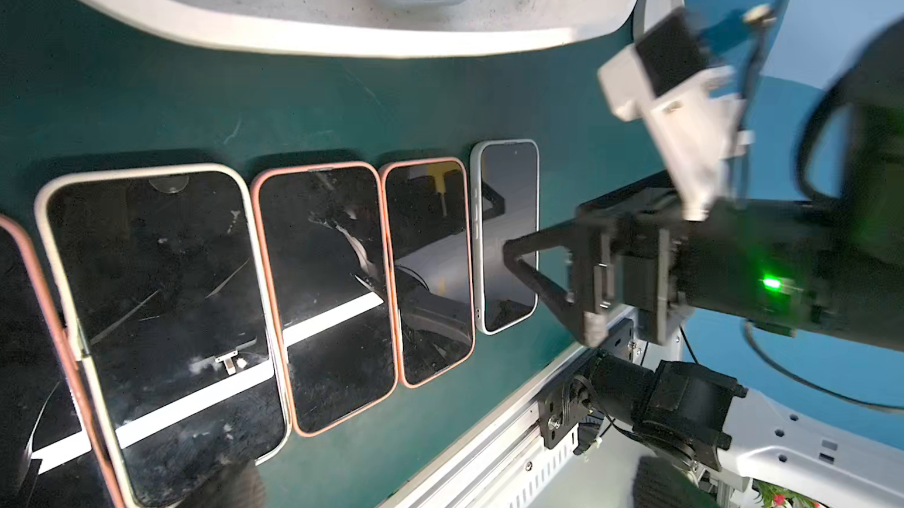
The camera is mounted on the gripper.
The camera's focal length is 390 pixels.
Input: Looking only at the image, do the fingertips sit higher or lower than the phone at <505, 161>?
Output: Lower.
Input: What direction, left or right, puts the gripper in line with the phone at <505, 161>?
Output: Right.
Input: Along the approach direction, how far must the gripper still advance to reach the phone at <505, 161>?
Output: About 25.0cm.
